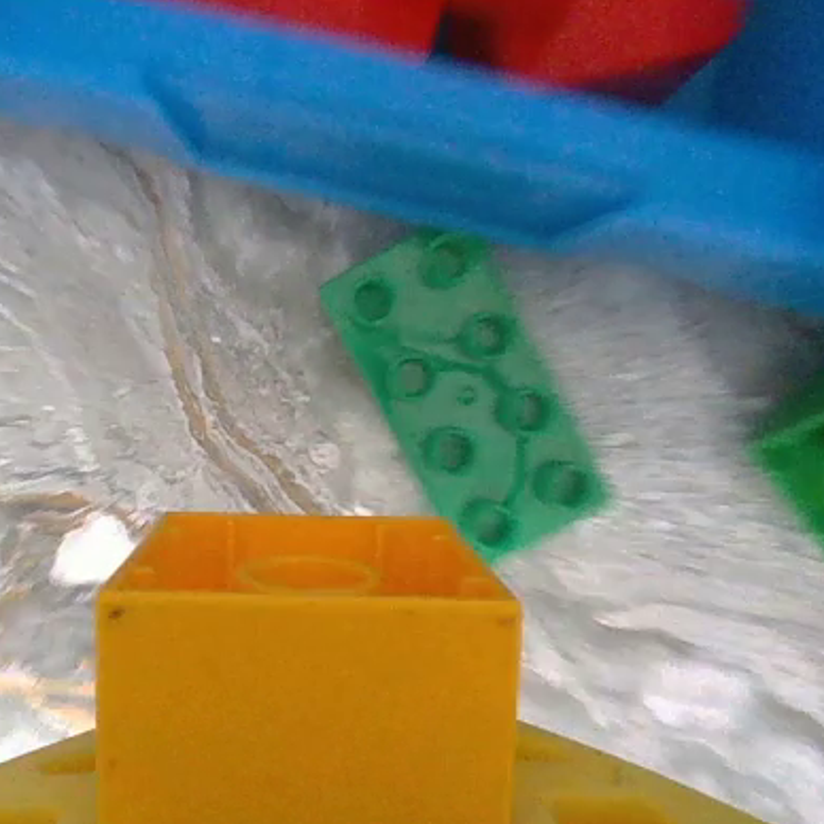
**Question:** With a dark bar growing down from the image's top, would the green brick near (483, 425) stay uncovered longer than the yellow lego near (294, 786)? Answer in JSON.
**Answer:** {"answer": "no"}

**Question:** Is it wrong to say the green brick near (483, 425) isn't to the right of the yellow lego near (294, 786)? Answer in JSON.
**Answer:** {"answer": "yes"}

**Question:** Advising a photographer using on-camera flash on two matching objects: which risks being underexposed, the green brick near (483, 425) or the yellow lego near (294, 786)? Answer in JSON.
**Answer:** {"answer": "the green brick"}

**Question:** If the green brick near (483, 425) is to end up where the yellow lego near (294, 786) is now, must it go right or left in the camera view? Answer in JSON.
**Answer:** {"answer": "left"}

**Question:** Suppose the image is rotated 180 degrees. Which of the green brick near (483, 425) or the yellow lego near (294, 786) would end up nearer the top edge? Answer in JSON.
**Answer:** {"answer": "the yellow lego"}

